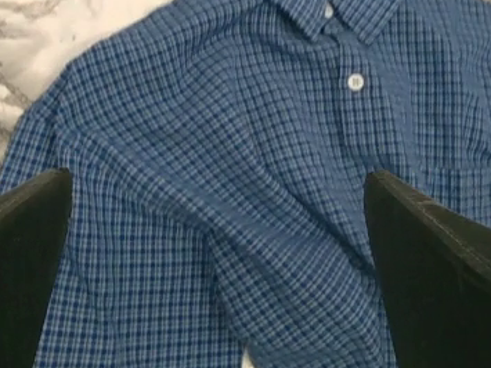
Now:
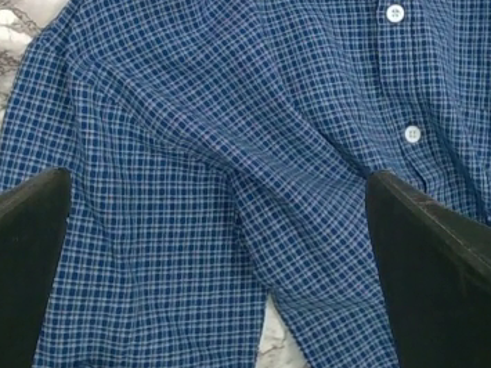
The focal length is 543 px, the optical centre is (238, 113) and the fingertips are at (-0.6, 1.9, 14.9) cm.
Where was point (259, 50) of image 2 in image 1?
[231, 118]
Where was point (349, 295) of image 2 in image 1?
[320, 346]
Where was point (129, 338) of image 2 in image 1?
out of view
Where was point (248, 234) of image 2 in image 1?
[224, 290]
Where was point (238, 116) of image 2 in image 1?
[214, 179]
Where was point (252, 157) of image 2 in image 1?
[226, 216]
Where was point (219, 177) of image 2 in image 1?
[196, 237]
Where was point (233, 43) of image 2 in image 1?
[207, 112]
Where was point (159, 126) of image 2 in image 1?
[140, 190]
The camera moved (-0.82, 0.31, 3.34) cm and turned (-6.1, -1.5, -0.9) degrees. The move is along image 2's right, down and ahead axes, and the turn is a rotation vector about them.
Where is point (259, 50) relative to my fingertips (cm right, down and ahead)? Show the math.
In image 1: (231, 118)
Lens distortion: small
Without the rotation = (231, 118) rotated by (6.1, 1.5, 0.9) degrees = (246, 60)
Parallax in x = 246 - 259 = -13 px
Pixels from centre = 246 - 238 = 8 px
Depth = (focal length * move right - pixels from centre * move ahead) / parallax = (543 * (-0.82) - 8 * 3.34) / (-13) = (-445.26 - 26.72) / (-13) = -471.98 / (-13) = 36.3 cm
Right of the camera = (x - centre x) * depth / focal length = (259 - 238) * 36.3 / 543 = 1.4 cm
Down from the camera = (y - centre y) * depth / focal length = (50 - 113) * 36.3 / 543 = -4.2 cm
From the fingertips = (right, down, depth) - fingertips = (1.4, -4.2, 36.3) - (-0.6, 1.9, 14.9) = (2.0, -6.1, 21.4) cm
Between the fingers? no
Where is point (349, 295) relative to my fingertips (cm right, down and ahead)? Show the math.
In image 1: (320, 346)
Lens distortion: small
Without the rotation = (320, 346) rotated by (6.1, 1.5, 0.9) degrees = (328, 282)
Parallax in x = 328 - 349 = -21 px
Pixels from centre = 328 - 238 = 90 px
Depth = (focal length * move right - pixels from centre * move ahead) / parallax = (543 * (-0.82) - 90 * 3.34) / (-21) = (-445.26 - 300.6) / (-21) = -745.86 / (-21) = 35.5 cm
Right of the camera = (x - centre x) * depth / focal length = (349 - 238) * 35.5 / 543 = 7.3 cm
Down from the camera = (y - centre y) * depth / focal length = (295 - 113) * 35.5 / 543 = 11.9 cm
From the fingertips = (right, down, depth) - fingertips = (7.3, 11.9, 35.5) - (-0.6, 1.9, 14.9) = (7.9, 10.0, 20.6) cm
Between the fingers? no
